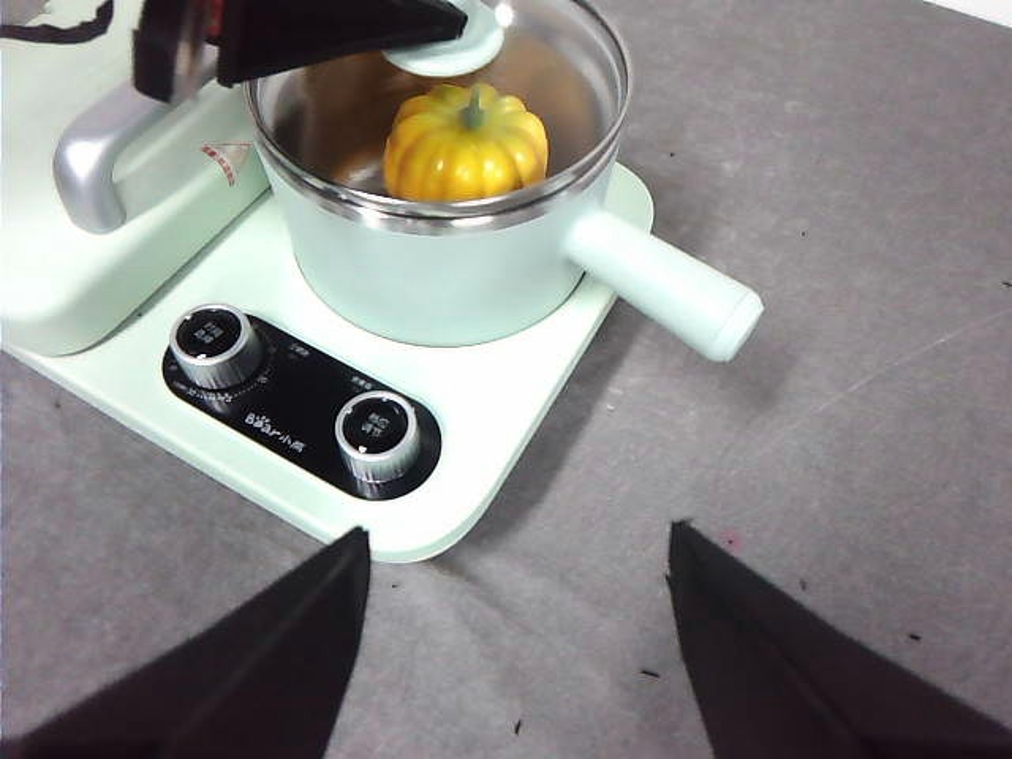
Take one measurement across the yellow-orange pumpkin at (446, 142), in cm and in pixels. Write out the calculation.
Physical span ≈ 7.8 cm
Edges: (385, 145), (548, 139)
Span in pixels = √((548 - 385)² + (145 - 139)²) = 163 px
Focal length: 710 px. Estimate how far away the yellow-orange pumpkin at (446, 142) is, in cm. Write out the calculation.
Distance = focal length × physical span / span in pixels = 710 × 7.8 / 163 = 34.0 cm
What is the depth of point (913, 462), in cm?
37.8
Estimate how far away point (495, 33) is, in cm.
27.8
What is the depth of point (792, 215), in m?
0.47
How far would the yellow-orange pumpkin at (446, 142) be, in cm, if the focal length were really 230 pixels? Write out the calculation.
Distance = focal length × physical span / span in pixels = 230 × 7.8 / 163 = 11.0 cm
